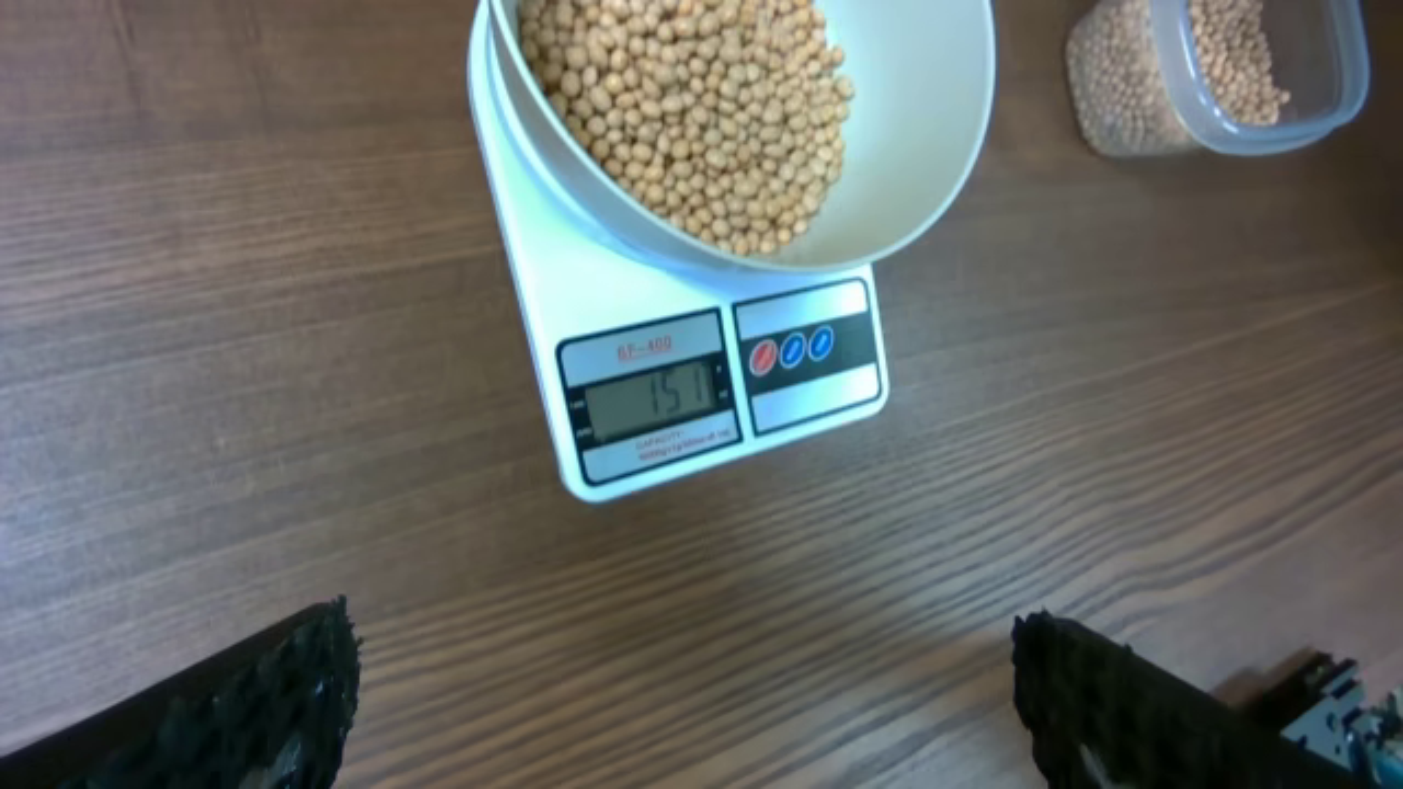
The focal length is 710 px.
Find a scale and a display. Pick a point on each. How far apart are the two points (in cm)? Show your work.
Scale: at (704, 364), depth ~ 27.9 cm
Display: at (665, 395), depth ~ 27.4 cm
Offset in the image plane ~ 1.9 cm
Depth offset = 27.9 - 27.4 = 0.5 cm
Straight-line distance = sqrt(offset in the image plane**2 + depth offset**2) = sqrt(1.9**2 + 0.5**2) = 2.0 cm
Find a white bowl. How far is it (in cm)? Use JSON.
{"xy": [917, 42], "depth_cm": 25.7}
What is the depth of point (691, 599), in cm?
29.3
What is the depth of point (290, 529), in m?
0.237
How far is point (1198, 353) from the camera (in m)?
0.434
